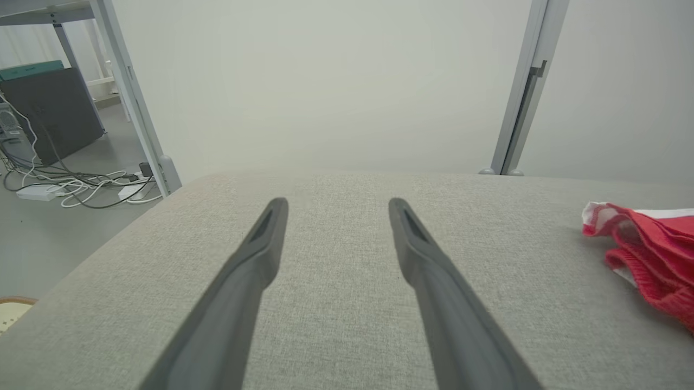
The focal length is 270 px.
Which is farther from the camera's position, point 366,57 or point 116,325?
point 366,57

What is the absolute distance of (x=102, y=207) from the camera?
1.17 metres

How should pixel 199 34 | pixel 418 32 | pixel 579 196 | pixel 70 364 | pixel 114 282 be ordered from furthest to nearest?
1. pixel 199 34
2. pixel 418 32
3. pixel 579 196
4. pixel 114 282
5. pixel 70 364

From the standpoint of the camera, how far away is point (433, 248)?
8.0cm

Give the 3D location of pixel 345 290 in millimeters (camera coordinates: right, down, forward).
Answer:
(0, 90, 226)

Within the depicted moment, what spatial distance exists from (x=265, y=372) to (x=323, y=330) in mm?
47

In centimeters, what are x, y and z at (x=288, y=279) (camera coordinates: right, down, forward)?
(-5.2, 8.5, 23.9)

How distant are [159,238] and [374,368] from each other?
0.924ft

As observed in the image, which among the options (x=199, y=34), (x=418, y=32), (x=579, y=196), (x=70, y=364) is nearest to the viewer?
(x=70, y=364)

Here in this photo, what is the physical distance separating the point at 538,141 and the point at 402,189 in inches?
19.44

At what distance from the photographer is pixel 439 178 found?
16.34 inches

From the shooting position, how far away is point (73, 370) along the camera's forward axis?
0.18 meters

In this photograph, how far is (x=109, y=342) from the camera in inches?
7.71

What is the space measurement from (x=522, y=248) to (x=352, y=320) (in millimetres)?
182

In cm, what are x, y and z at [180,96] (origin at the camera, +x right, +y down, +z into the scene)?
(-47.9, -25.8, 76.0)

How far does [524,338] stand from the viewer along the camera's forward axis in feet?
0.60

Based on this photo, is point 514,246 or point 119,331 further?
point 514,246

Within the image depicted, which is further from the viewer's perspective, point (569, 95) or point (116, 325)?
point (569, 95)

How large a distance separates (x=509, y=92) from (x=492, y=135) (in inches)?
4.18

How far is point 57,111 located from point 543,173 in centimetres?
245.1

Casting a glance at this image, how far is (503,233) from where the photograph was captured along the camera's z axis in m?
0.28

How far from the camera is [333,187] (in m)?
0.39

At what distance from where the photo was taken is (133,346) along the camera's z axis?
0.629ft
